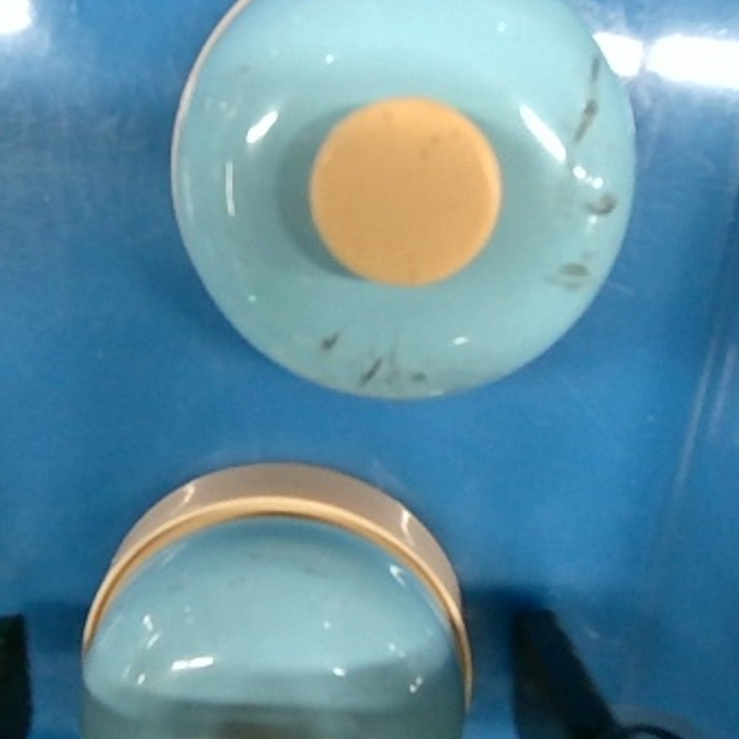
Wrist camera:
[request] Which way is the bell, left or right of the gripper jaws?
[reply] Right
[request] distance from camera to the bell? Answer in millimeters.
[reply] 88 mm
